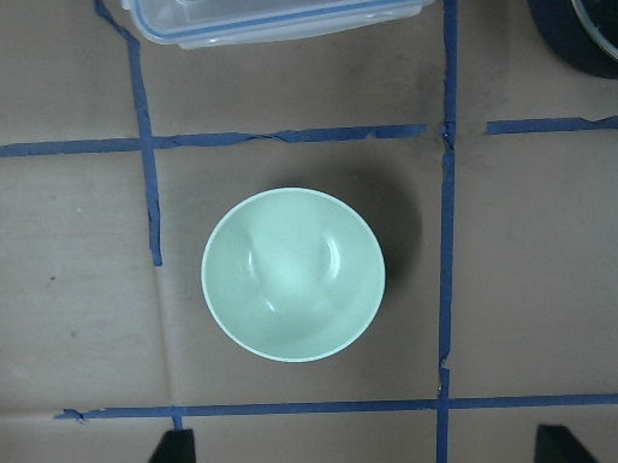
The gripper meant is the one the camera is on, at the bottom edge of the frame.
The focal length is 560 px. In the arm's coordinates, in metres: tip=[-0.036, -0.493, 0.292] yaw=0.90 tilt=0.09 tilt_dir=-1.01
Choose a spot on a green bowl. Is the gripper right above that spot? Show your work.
Green bowl: at (292, 268)
Going straight down, the gripper lands at: (348, 242)
Error right in the image ≈ -0.046 m
Error up in the image ≈ -0.025 m
Image right, in the arm's axes = (cos(yaw), sin(yaw)) = (cos(0.90), sin(0.90)) = (0.622, 0.783)
Image up, in the arm's axes = (-sin(yaw), cos(yaw)) = (-0.783, 0.622)
Move = error right × image right + error up × image up = -0.046 × (0.622, 0.783) + (-0.025) × (-0.783, 0.622) = (-0.009, -0.052) m
Target = tip + move = (-0.036, -0.493) + (-0.009, -0.052) = (-0.045, -0.545) m
Distance to move = √((-0.009)² + (-0.052)²) = 0.053 m
Lined up (within 0.02 m)? 0.053 ≥ 0.02, so no
